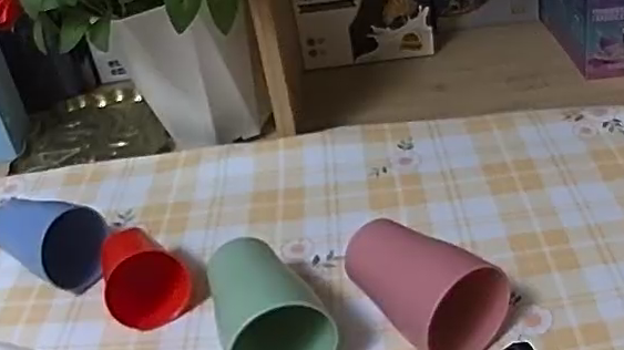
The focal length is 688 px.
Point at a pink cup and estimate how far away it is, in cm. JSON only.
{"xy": [426, 292], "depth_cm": 39.0}
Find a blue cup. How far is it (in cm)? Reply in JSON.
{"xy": [50, 241], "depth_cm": 54.9}
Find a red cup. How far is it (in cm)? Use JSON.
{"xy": [143, 280], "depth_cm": 51.2}
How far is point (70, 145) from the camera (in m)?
0.845
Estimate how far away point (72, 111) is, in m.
0.926
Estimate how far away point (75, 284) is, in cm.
55.9
